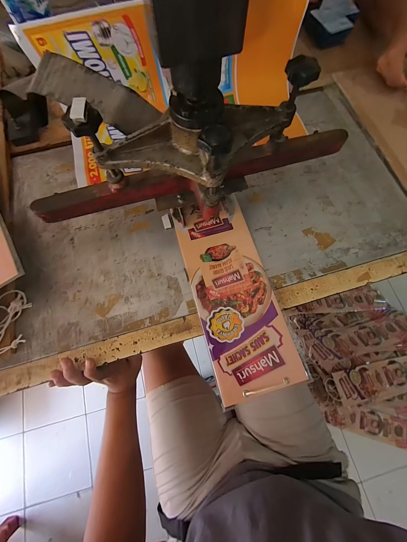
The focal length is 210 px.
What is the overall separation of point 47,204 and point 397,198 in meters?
0.596

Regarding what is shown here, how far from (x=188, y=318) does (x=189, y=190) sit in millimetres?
208

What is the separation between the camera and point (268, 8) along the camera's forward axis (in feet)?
1.205

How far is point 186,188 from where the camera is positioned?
0.350m

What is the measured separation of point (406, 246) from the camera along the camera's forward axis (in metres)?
0.377

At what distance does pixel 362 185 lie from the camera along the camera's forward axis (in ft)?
1.341

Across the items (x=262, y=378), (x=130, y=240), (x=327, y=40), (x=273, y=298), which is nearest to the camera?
(x=262, y=378)

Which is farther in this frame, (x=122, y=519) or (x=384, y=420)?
(x=384, y=420)

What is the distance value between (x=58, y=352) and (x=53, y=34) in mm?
504

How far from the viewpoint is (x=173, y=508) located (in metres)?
0.441

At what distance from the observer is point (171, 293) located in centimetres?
35.0

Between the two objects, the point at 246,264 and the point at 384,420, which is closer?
the point at 246,264

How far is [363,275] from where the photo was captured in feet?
1.197

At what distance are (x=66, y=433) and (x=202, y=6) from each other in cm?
157.3

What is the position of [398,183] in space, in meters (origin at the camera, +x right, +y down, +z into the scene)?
(0.376, -0.169, 0.414)

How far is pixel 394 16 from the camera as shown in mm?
460

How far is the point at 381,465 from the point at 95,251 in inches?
62.03

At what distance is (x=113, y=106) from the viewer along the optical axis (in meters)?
0.282

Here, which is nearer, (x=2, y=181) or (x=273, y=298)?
(x=273, y=298)

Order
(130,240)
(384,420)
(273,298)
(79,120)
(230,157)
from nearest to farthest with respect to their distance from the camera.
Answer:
1. (79,120)
2. (230,157)
3. (273,298)
4. (130,240)
5. (384,420)

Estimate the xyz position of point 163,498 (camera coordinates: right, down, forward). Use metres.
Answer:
(-0.088, 0.500, 0.471)

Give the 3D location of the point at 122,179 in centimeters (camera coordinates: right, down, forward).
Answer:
(-11.3, -12.7, 30.0)

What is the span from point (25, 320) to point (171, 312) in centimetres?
23.0
